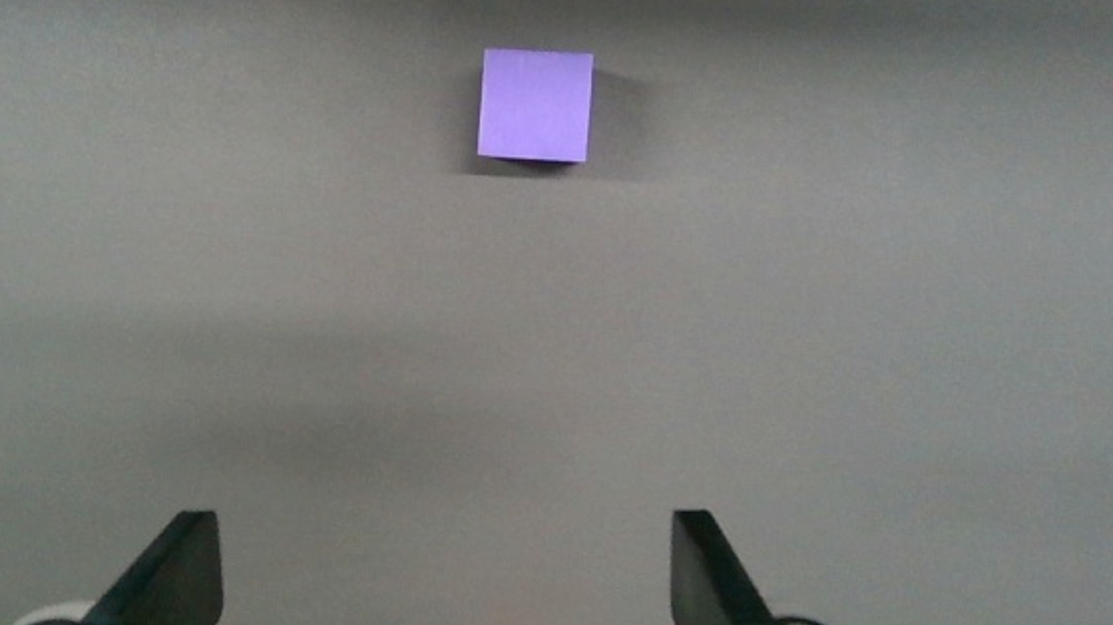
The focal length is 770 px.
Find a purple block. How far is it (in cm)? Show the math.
Pixel: (536, 92)
Edges: (482, 101), (588, 109)
Size in the image = √((588 - 482)² + (109 - 101)²) = 106 px
True size ≈ 6.0 cm
Depth = focal length × true size / size in the image = 770 × 6.0 / 106 = 43.6 cm
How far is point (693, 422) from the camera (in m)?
0.510
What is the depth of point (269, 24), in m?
0.498
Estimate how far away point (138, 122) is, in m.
0.512
